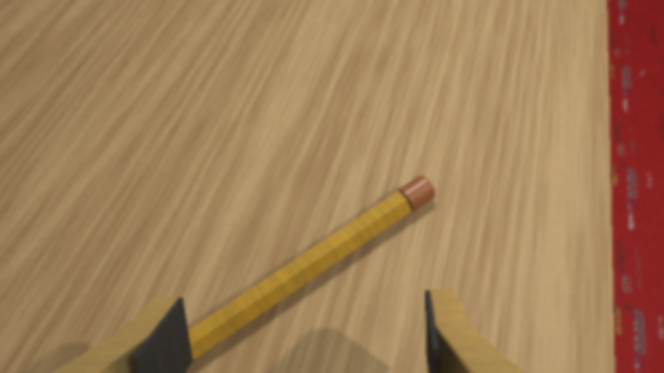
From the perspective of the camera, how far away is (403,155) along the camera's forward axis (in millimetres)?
205

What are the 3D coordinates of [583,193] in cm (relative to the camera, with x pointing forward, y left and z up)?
(17.7, -9.1, -0.3)

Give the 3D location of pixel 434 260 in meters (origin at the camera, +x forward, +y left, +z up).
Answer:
(0.175, -0.036, -0.025)

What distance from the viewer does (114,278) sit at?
200 millimetres

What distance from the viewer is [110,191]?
227mm

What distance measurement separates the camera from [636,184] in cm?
103.2

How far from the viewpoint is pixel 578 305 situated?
15.5 cm

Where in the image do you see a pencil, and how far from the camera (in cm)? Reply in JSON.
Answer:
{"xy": [308, 265], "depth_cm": 17.4}

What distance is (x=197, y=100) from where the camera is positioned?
0.251m

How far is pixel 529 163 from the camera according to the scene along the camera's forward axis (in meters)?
0.190

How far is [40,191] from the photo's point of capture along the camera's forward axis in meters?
0.236

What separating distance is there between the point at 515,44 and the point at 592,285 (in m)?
0.122
